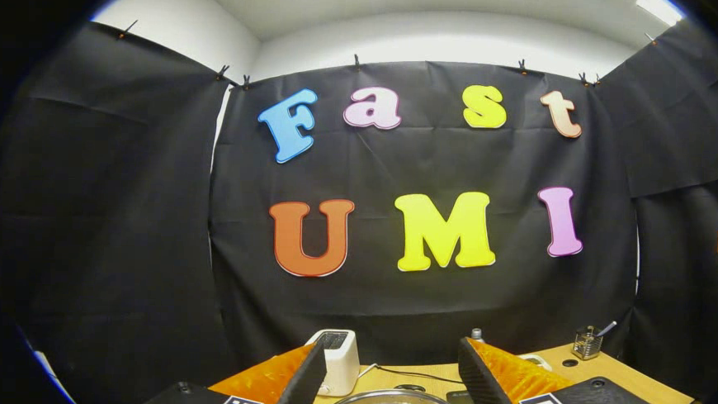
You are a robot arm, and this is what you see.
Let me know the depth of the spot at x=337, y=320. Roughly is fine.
I'd say 82 centimeters.
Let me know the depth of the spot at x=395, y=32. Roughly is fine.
I'd say 136 centimeters.
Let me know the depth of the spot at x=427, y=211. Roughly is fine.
I'd say 88 centimeters.
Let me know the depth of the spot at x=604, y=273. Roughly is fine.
I'd say 60 centimeters.
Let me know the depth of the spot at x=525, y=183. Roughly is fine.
I'd say 83 centimeters.
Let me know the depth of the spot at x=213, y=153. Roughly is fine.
I'd say 104 centimeters.
